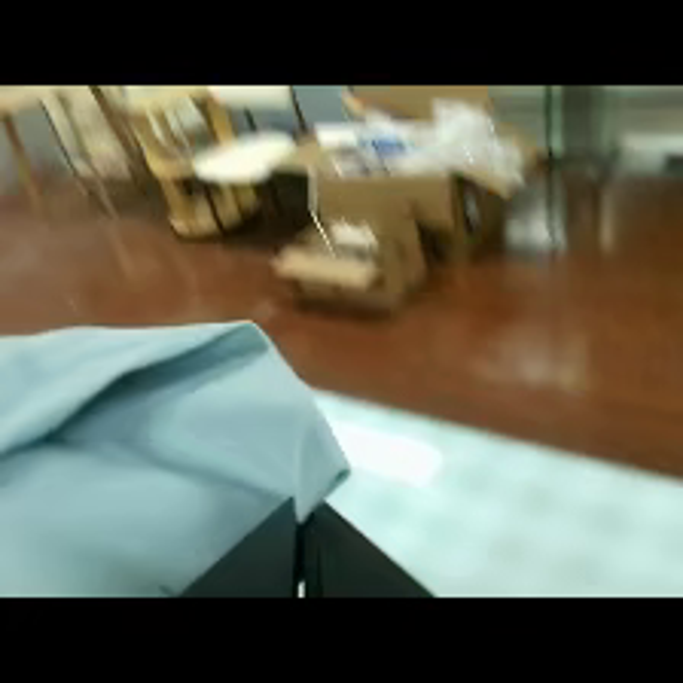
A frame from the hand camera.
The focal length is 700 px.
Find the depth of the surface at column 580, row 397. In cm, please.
Around 191.6 centimetres.

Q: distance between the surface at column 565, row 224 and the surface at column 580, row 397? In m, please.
Around 0.918 metres.

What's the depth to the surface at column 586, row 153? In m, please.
Around 2.851 metres.

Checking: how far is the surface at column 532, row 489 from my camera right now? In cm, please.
Around 78.1 centimetres.

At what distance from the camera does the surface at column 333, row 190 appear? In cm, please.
Around 254.0 centimetres.

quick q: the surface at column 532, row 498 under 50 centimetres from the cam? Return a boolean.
False

